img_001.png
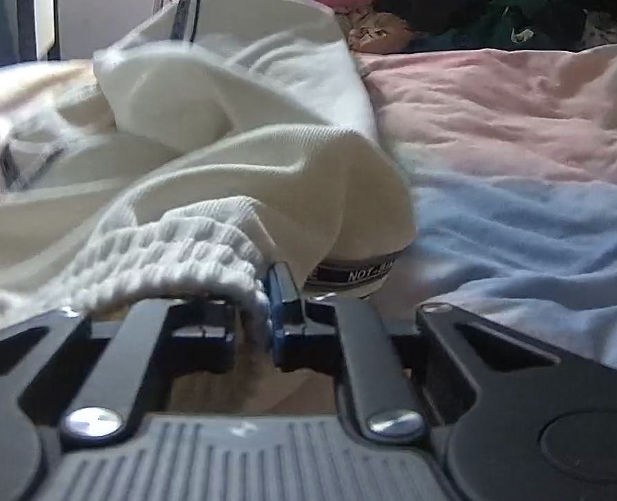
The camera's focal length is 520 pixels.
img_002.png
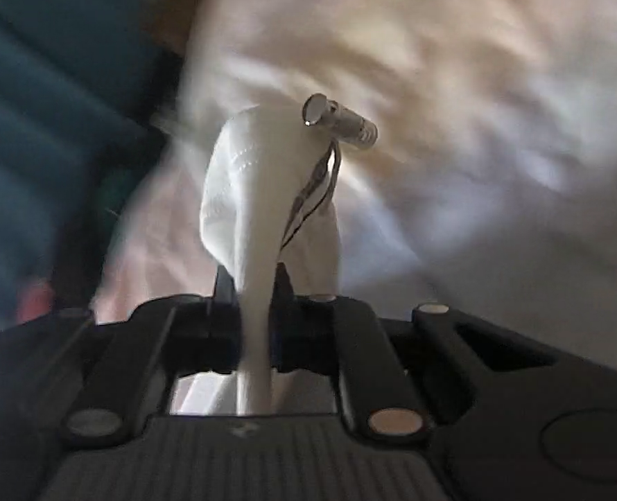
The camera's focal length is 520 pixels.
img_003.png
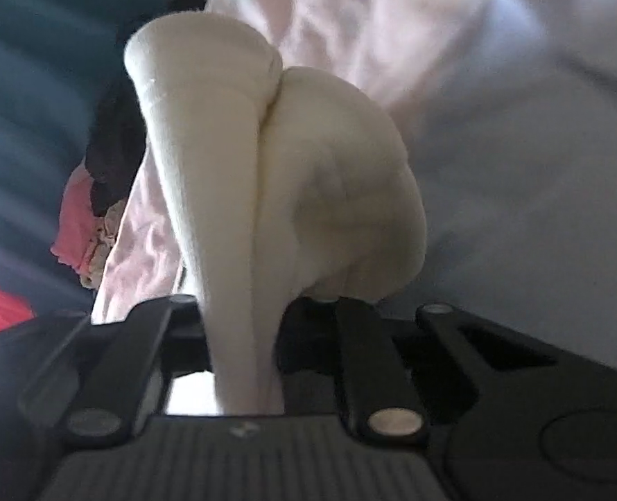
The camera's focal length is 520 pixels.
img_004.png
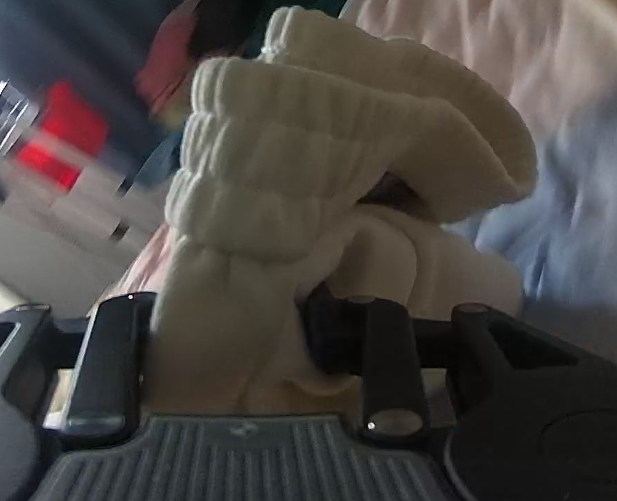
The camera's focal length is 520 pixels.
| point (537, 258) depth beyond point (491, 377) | 23 cm |
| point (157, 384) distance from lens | 9 cm |
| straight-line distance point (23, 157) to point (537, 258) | 113 cm |
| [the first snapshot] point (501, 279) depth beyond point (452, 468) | 23 cm |
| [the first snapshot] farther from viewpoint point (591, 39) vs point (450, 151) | Point (591, 39) |
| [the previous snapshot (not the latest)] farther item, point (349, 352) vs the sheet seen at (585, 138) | The sheet seen at (585, 138) |
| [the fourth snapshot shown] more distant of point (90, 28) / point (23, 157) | Point (90, 28) |
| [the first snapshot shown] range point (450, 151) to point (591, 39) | 99 cm |
